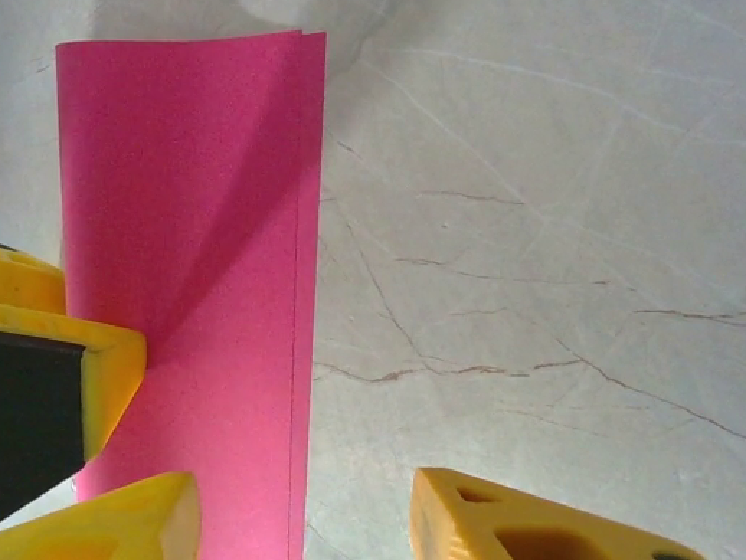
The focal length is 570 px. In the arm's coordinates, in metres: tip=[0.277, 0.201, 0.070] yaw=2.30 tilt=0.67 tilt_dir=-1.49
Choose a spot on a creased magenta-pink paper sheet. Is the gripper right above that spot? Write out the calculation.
Creased magenta-pink paper sheet: pixel (190, 138)
Spot straight below the gripper: (431, 409)
Offset right in the image ≈ -0.074 m
Offset up in the image ≈ 0.076 m
Image right, in the arm's axes = (cos(yaw), sin(yaw)) = (cos(2.30), sin(2.30)) = (-0.666, 0.746)
Image up, in the arm's axes = (-sin(yaw), cos(yaw)) = (-0.746, -0.666)
Move = offset right × image right + offset up × image up = -0.074 × (-0.666, 0.746) + 0.076 × (-0.746, -0.666) = (-0.007, -0.106) m
Goal = tip + move = (0.277, 0.201) + (-0.007, -0.106) = (0.270, 0.095) m
Distance to move = √((-0.007)² + (-0.106)²) = 0.106 m
Lined up (within 0.02 m)? 0.106 ≥ 0.02, so no
